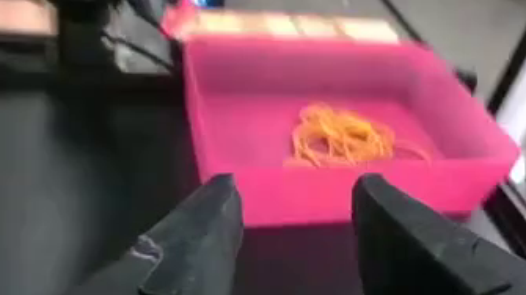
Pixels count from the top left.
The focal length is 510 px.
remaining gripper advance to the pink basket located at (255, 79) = 0.395 m.
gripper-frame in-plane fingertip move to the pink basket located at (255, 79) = Left 0.012 m, down 0.092 m.
